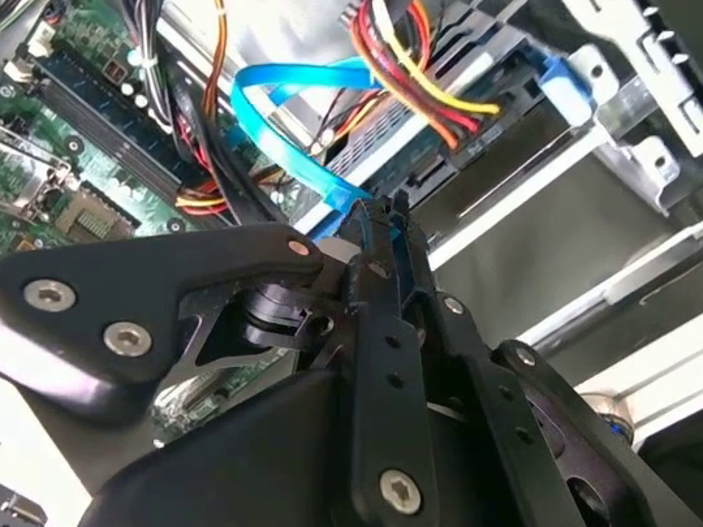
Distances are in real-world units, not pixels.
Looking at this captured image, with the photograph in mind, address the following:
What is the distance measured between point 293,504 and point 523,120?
132 mm

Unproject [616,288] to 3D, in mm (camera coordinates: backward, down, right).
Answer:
(-167, 8, 86)

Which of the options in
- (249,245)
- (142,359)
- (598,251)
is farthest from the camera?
(598,251)

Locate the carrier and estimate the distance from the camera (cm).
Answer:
(564, 80), 13.9 cm

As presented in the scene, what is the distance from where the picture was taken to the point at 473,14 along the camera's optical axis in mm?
216

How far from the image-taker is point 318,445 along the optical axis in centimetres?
7.2

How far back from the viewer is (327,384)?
8.3 centimetres

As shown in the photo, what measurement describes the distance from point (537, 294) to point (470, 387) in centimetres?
14.5

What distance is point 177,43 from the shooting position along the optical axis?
0.283 meters

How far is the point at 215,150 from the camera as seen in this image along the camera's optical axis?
24.0cm

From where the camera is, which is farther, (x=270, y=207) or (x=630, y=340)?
(x=270, y=207)

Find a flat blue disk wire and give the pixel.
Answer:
(275,100)

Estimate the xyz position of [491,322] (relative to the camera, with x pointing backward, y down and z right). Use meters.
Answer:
(-0.238, 0.027, 0.064)

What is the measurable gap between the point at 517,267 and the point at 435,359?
0.152 m

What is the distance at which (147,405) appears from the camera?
2.73 inches

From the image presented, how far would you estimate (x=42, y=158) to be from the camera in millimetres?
303

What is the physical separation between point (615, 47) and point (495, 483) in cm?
12.2

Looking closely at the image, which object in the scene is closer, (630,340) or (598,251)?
(630,340)

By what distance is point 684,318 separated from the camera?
16.4 centimetres
